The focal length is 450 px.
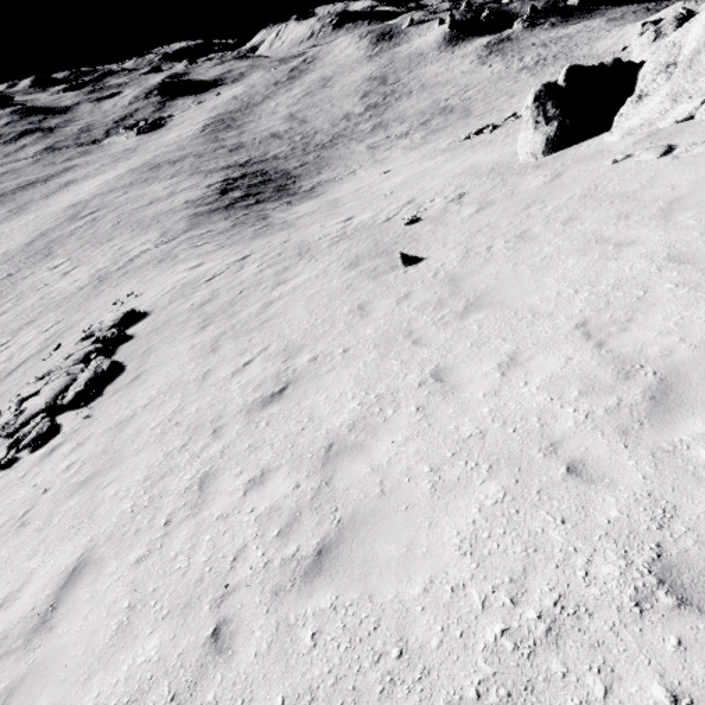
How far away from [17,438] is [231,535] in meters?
9.46

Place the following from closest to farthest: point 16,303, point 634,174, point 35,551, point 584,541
point 584,541 → point 35,551 → point 634,174 → point 16,303

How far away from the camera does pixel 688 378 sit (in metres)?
5.42

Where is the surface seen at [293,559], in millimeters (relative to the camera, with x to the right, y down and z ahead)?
(-711, 2452, 5095)

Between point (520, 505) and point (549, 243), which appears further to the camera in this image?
point (549, 243)

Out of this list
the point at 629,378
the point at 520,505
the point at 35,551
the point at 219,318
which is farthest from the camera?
the point at 219,318

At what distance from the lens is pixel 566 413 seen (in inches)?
222

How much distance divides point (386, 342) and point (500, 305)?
2221 mm

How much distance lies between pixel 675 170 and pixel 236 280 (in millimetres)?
13686

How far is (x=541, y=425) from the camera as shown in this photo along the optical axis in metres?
5.60

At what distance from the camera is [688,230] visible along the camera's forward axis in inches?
328

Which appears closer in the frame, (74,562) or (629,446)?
(629,446)

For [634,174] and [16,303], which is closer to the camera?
[634,174]

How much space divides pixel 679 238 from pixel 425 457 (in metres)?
6.15

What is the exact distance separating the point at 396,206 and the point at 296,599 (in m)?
19.0

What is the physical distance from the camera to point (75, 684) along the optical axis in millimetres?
4522

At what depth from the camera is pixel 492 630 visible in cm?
376

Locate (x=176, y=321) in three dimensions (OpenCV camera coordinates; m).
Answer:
(-6.23, -1.07, 15.31)

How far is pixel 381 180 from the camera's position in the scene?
32.4 meters

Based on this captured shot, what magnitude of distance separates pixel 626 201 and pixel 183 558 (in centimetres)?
1135

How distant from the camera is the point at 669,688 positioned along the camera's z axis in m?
3.08

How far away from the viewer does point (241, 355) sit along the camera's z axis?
10968 mm

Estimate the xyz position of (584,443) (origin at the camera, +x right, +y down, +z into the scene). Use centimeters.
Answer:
(256, 103, 513)
